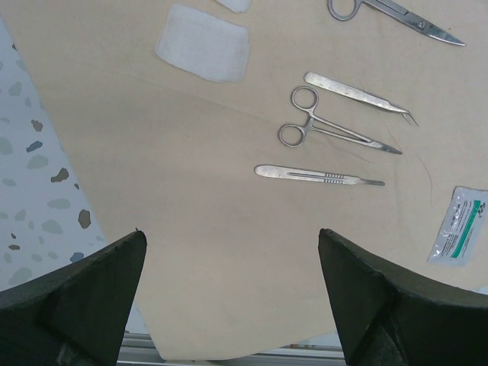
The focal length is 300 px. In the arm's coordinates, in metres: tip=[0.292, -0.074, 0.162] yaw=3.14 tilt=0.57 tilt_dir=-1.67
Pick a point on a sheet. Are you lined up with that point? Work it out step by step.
Sheet: pixel (165, 144)
Where the gripper would land: (228, 170)
Offset right in the picture ≈ -0.059 m
Offset up in the picture ≈ 0.025 m
Picture right, in the arm's axes = (cos(yaw), sin(yaw)) = (cos(3.14), sin(3.14)) = (-1.000, 0.002)
Picture up, in the arm's axes = (-sin(yaw), cos(yaw)) = (-0.002, -1.000)
Move = offset right × picture right + offset up × picture up = -0.059 × (-1.000, 0.002) + 0.025 × (-0.002, -1.000) = (0.059, -0.025) m
Goal = tip + move = (0.292, -0.074) + (0.059, -0.025) = (0.351, -0.099) m
Length of the move = √(0.059² + (-0.025)²) = 0.064 m
Lined up (within 0.02 m)? 0.064 ≥ 0.02, so no
